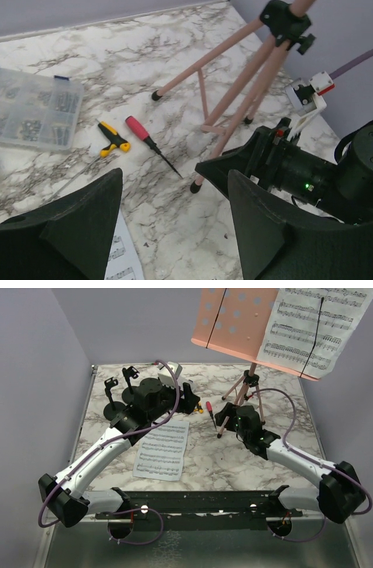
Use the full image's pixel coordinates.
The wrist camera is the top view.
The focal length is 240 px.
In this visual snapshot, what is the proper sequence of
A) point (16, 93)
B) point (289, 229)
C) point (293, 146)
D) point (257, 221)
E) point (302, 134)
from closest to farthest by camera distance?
point (289, 229), point (257, 221), point (293, 146), point (16, 93), point (302, 134)

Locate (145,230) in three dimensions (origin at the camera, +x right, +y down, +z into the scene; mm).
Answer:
(-73, 160, 421)

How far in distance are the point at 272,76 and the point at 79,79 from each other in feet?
1.289

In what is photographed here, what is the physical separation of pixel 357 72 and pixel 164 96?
1.602 ft

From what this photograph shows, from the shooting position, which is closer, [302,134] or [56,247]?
[56,247]

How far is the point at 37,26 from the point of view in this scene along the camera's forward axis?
20.79 inches

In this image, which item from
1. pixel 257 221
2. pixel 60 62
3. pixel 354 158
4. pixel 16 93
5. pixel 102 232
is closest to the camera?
pixel 257 221

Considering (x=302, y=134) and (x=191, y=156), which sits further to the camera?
(x=302, y=134)

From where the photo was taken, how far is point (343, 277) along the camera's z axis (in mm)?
47

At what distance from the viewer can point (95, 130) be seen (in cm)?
47.1

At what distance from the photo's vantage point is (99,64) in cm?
53.9

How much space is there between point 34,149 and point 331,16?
733mm

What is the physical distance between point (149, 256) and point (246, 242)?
34.8cm

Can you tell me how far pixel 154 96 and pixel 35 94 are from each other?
22.5 cm

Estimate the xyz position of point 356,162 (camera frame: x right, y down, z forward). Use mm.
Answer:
(145, 19, 204)

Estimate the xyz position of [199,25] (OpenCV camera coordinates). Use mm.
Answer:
(39, -329, 698)

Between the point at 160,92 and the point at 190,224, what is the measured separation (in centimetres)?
27.4

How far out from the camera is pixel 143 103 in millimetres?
531

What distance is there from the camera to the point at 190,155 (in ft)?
1.675

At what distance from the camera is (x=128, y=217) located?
0.423 metres

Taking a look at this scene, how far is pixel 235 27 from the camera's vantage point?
0.747m

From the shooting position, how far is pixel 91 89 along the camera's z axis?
0.507 metres

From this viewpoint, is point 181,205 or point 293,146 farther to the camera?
point 181,205
